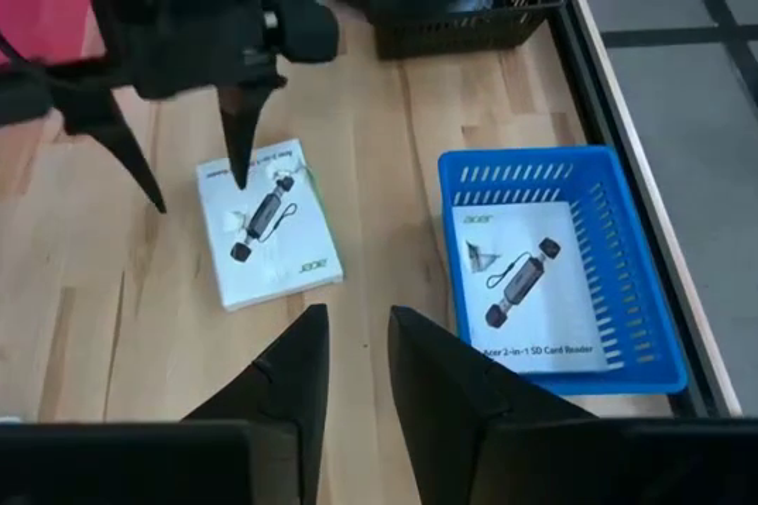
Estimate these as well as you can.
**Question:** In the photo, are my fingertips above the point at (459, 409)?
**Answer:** Yes.

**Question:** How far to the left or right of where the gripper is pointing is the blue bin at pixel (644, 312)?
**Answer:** The lateral move that lines the hand up with the blue bin at pixel (644, 312) is 0.174 metres right.

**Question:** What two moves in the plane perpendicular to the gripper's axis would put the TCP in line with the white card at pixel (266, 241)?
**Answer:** The alignment correction needed for the white card at pixel (266, 241) in the tool frame is 0.050 metres left and 0.051 metres down.

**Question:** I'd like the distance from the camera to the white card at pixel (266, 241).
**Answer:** In camera coordinates, the white card at pixel (266, 241) has a depth of 0.323 metres.

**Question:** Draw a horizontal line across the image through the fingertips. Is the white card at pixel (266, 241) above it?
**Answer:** Yes.

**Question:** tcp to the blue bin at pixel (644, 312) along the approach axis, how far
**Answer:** Along where the gripper points, the separation between its tips and the blue bin at pixel (644, 312) is 0.137 metres.

